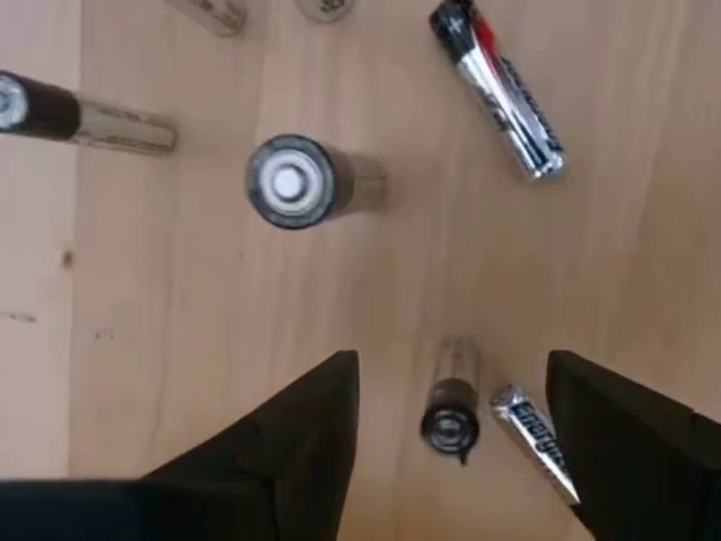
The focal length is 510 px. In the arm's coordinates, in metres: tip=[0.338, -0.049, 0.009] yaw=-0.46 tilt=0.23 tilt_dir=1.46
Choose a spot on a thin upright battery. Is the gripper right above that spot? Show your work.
Thin upright battery: at (451, 412)
Spot straight below the gripper: (462, 377)
Offset right in the picture ≈ -0.002 m
Offset up in the picture ≈ 0.001 m
Picture right, in the arm's axes = (cos(yaw), sin(yaw)) = (cos(-0.46), sin(-0.46)) = (0.896, -0.444)
Picture up, in the arm's axes = (-sin(yaw), cos(yaw)) = (0.444, 0.896)
Move = offset right · picture right + offset up · picture up = -0.002 · (0.896, -0.444) + 0.001 · (0.444, 0.896) = (-0.001, 0.002) m
New position = tip + move = (0.338, -0.049) + (-0.001, 0.002) = (0.337, -0.047) m
Distance to move = √((-0.001)² + 0.002²) = 0.002 m
Lined up (within 0.02 m)? 0.002 < 0.02, so yes
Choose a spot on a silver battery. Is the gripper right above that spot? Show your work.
Silver battery: at (534, 434)
Spot straight below the gripper: (462, 377)
Offset right in the picture ≈ 0.018 m
Offset up in the picture ≈ -0.018 m
Picture right, in the arm's axes = (cos(yaw), sin(yaw)) = (cos(-0.46), sin(-0.46)) = (0.896, -0.444)
Picture up, in the arm's axes = (-sin(yaw), cos(yaw)) = (0.444, 0.896)
Move = offset right · picture right + offset up · picture up = 0.018 · (0.896, -0.444) + (-0.018) · (0.444, 0.896) = (0.008, -0.024) m
New position = tip + move = (0.338, -0.049) + (0.008, -0.024) = (0.346, -0.073) m
Distance to move = √(0.008² + (-0.024)²) = 0.025 m
Lined up (within 0.02 m)? 0.025 ≥ 0.02, so no
